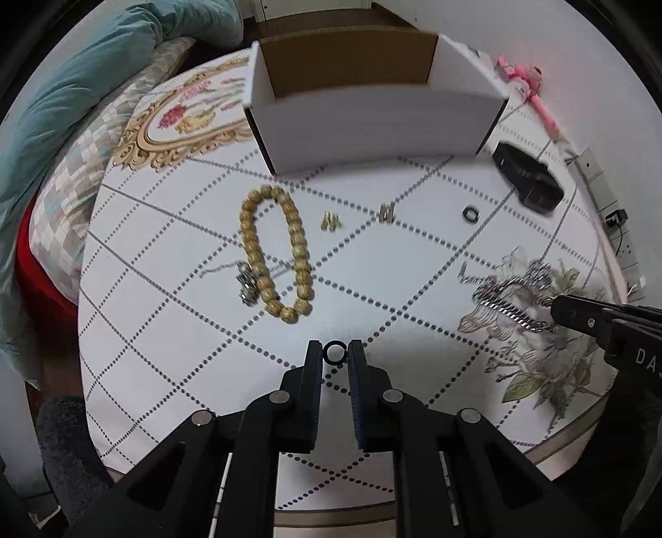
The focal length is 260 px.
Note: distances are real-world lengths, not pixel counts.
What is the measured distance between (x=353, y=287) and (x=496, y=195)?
14.2cm

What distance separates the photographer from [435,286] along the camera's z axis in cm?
15.4

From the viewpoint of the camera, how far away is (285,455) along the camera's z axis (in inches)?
5.24

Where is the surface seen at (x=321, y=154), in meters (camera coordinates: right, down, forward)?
(-0.008, -0.090, 0.166)

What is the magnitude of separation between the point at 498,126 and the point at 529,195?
0.333 ft

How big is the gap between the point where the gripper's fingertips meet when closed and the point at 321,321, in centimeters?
2.5

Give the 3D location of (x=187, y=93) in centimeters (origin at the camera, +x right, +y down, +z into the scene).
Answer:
(-19.5, -25.1, 23.0)

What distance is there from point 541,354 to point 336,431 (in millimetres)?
158

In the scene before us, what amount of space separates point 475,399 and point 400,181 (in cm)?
16.2

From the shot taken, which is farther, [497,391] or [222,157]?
[222,157]

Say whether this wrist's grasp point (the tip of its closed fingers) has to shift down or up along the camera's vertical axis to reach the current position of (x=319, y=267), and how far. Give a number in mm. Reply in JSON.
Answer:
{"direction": "up", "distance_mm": 43}

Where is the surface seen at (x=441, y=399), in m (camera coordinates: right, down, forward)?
(0.068, 0.075, 0.137)

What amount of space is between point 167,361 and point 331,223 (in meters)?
0.154

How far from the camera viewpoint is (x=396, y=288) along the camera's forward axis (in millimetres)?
155

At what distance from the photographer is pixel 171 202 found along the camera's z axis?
18.2 centimetres

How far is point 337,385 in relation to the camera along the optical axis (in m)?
0.143

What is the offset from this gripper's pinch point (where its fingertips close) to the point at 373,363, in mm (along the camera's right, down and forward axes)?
(25, 15, 15)

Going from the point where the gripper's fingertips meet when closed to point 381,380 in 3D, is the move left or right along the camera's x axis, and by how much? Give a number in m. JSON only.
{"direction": "right", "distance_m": 0.019}

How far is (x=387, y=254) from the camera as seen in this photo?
0.161 meters

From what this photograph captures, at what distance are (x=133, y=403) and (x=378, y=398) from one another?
198mm

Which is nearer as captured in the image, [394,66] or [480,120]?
[480,120]

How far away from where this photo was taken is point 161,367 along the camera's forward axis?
0.489ft

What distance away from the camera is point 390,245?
16.2 cm

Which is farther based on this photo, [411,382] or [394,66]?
[394,66]

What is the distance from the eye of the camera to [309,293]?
15.4 centimetres
